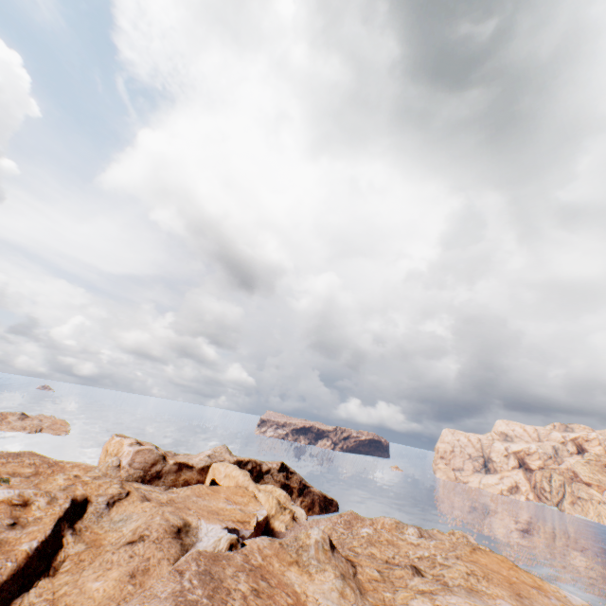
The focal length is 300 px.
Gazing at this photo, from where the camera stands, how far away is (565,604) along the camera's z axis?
84.0 feet

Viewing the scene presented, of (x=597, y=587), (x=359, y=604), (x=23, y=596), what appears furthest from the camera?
(x=597, y=587)

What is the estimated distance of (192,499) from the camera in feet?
131

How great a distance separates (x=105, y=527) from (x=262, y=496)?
88.7ft

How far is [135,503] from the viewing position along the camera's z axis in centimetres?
3128

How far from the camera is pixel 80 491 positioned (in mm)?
29531

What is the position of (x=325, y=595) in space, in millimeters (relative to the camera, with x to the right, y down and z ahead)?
(1550, 20351, 21109)

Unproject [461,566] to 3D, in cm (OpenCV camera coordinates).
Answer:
(1422, 2365, 2717)

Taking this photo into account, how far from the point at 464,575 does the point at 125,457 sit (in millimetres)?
50979

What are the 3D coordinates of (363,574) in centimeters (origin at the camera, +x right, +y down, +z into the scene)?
(503, 2268, 2533)

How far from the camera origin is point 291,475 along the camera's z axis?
71.1 metres

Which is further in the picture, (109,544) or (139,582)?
(109,544)

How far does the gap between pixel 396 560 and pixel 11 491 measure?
118 feet

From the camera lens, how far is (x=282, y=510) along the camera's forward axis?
155 feet

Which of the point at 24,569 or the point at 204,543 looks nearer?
the point at 24,569

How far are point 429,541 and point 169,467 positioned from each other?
42.4 meters

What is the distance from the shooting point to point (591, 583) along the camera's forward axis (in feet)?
200

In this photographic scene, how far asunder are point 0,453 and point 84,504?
29963 mm

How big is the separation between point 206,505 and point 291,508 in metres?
15.3

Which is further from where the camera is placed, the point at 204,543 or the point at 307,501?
the point at 307,501

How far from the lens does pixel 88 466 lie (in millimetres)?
52125

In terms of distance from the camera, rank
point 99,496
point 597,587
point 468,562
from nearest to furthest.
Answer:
point 468,562 → point 99,496 → point 597,587

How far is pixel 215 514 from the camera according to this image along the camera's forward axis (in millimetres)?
36344
